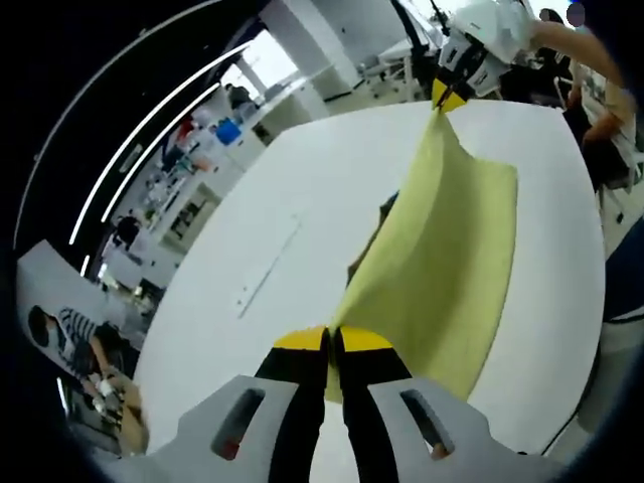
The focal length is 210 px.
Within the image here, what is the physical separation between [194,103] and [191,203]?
10.004 feet

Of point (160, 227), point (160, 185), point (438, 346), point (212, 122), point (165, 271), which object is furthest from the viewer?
point (212, 122)

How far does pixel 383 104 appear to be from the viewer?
235.1cm

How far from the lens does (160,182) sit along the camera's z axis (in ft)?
13.858

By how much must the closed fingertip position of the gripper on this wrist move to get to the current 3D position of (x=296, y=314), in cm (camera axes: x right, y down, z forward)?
(-5.3, 7.4, 20.1)

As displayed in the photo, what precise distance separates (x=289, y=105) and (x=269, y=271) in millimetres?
2848

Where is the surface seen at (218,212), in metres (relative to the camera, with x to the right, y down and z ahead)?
(-0.473, -0.102, 0.810)

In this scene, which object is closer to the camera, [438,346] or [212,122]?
[438,346]

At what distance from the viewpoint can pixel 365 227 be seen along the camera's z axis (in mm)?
353

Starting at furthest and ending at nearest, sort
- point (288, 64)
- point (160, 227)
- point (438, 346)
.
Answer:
point (288, 64)
point (160, 227)
point (438, 346)

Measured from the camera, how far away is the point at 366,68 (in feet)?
7.660

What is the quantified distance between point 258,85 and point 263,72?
0.401m

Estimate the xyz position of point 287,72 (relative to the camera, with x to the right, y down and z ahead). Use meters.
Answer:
(-1.014, -3.790, 3.802)

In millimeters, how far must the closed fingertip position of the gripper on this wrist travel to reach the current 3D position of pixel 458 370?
170

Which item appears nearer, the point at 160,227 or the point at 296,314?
the point at 296,314

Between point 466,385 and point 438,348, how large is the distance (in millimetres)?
60

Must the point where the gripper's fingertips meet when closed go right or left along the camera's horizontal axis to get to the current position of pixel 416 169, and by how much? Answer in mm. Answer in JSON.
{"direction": "right", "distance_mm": 85}

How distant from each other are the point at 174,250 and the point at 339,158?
7.400ft

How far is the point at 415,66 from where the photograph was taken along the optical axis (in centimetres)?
137.4

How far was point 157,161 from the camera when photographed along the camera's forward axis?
4.098 m

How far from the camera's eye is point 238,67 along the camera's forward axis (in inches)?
156.37

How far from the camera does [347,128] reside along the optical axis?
0.624m

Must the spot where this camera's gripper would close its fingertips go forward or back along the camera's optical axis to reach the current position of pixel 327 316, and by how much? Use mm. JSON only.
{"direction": "forward", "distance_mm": 171}

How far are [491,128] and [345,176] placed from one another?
358 millimetres

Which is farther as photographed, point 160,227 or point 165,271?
point 160,227

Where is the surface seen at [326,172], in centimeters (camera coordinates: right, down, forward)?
(-1.2, -16.2, 52.1)

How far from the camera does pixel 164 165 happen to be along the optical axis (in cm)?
425.7
